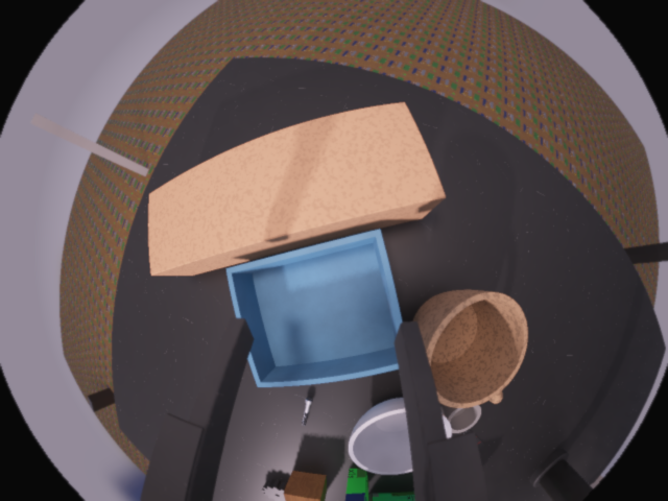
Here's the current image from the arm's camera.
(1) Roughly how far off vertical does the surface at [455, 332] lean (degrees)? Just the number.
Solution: 90
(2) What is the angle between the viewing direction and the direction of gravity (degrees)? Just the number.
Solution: 9
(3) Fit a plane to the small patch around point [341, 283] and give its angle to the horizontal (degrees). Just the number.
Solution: 0
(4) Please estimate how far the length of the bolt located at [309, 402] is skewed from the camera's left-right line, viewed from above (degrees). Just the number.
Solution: 78
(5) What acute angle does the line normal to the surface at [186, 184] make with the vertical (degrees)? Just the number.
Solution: 0
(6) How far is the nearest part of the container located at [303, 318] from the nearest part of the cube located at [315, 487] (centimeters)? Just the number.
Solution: 16.5
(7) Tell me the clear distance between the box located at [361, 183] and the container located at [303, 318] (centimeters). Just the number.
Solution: 0.7
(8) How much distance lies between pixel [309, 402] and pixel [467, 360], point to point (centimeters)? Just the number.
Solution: 15.5
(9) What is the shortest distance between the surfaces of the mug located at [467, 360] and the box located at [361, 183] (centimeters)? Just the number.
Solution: 6.5
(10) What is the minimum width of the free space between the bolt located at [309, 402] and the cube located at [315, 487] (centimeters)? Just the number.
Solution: 9.8
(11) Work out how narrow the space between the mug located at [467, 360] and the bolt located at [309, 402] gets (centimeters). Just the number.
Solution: 10.8
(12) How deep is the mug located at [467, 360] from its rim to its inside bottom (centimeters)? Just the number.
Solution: 6.6
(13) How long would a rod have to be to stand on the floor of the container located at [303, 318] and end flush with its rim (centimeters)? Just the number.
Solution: 3.6
